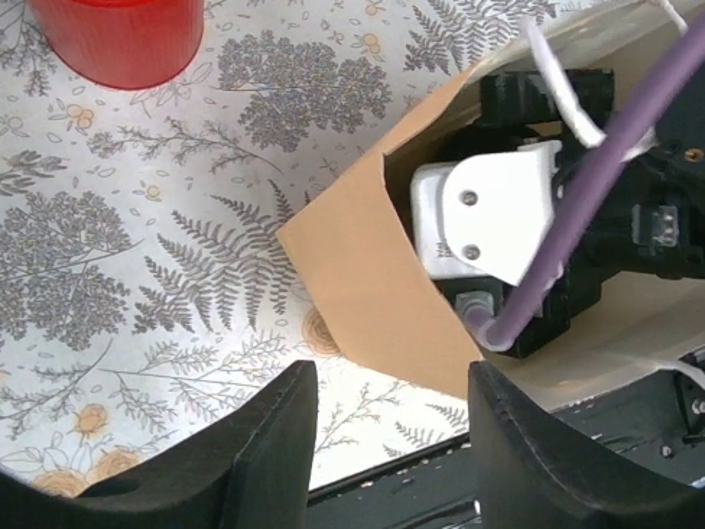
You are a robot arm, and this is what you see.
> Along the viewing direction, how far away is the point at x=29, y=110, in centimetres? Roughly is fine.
The point at x=29, y=110 sits about 43 centimetres away.
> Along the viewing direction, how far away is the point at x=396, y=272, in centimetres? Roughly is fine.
The point at x=396, y=272 sits about 25 centimetres away.
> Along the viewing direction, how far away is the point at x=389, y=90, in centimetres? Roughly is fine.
The point at x=389, y=90 sits about 50 centimetres away.
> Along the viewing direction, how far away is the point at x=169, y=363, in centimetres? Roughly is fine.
The point at x=169, y=363 sits about 45 centimetres away.
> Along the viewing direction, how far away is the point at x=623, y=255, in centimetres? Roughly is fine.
The point at x=623, y=255 sits about 26 centimetres away.
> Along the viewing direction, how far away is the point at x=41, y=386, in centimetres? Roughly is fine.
The point at x=41, y=386 sits about 43 centimetres away.
